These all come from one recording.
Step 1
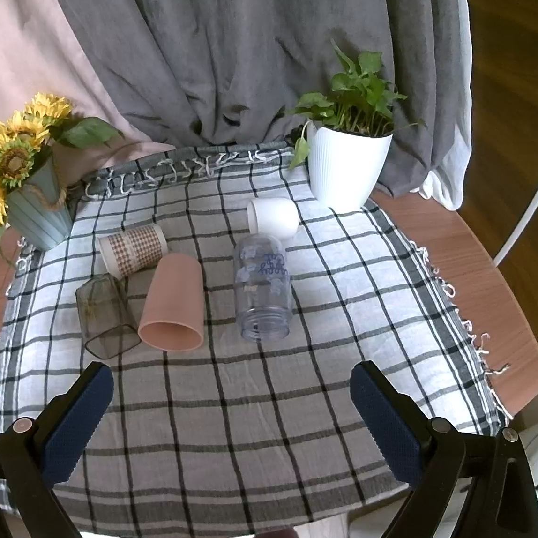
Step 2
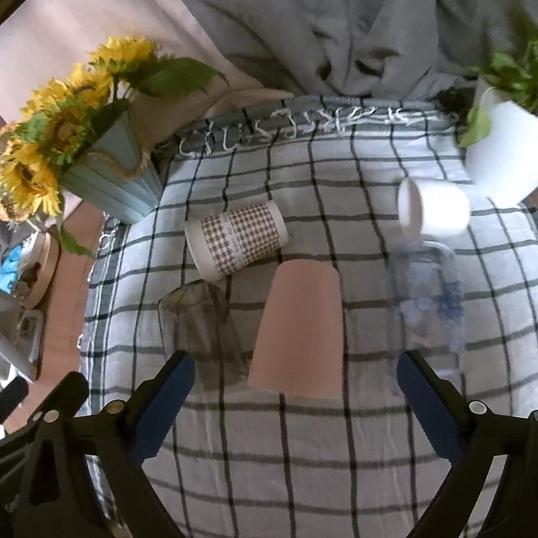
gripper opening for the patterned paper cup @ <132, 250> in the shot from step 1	6 cm
